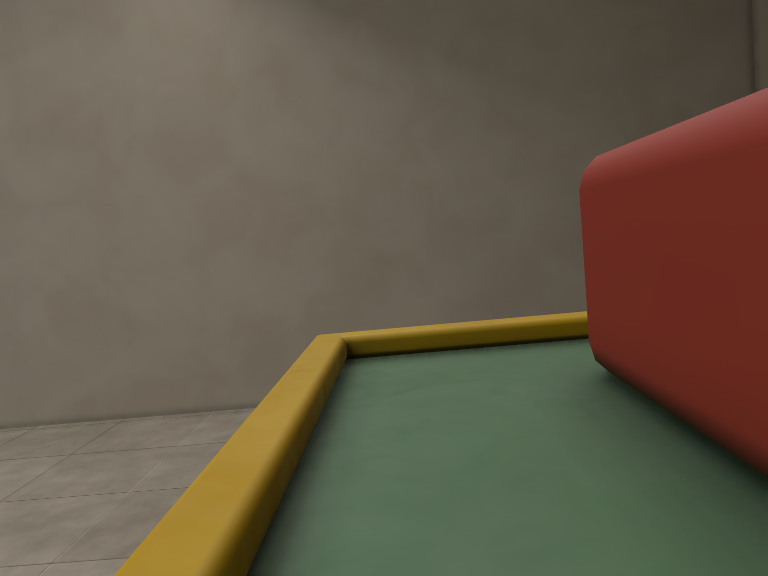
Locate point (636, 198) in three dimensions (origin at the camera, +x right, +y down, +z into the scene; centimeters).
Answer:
(10.5, -3.7, 25.3)

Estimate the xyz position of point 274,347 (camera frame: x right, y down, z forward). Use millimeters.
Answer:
(-539, 293, 2985)

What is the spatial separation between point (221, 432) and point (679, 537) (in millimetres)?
2675

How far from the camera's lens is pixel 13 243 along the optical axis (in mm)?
2981

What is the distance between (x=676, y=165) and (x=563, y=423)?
120 mm

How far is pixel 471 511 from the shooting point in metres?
0.195

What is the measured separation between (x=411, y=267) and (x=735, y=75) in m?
1.737

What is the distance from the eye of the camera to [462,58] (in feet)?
9.296

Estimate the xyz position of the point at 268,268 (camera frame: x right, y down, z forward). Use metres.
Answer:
(-0.562, -0.095, 2.951)

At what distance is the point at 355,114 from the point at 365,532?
9.297 ft

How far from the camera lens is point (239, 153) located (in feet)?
9.535

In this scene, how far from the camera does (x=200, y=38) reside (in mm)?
2864

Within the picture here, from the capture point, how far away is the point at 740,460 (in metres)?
0.214

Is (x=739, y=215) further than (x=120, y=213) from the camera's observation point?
No

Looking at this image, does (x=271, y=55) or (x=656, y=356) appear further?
(x=271, y=55)

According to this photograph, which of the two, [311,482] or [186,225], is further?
[186,225]

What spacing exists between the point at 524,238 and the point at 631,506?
2792 millimetres

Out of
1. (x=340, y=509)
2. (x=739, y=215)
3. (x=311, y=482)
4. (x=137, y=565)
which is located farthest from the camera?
(x=311, y=482)

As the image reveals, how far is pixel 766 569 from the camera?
150 millimetres

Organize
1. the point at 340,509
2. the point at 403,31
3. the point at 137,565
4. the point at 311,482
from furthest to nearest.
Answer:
the point at 403,31 → the point at 311,482 → the point at 340,509 → the point at 137,565

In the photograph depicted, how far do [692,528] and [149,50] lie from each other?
3191mm

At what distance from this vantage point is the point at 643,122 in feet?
9.295

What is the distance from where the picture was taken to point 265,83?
113.10 inches
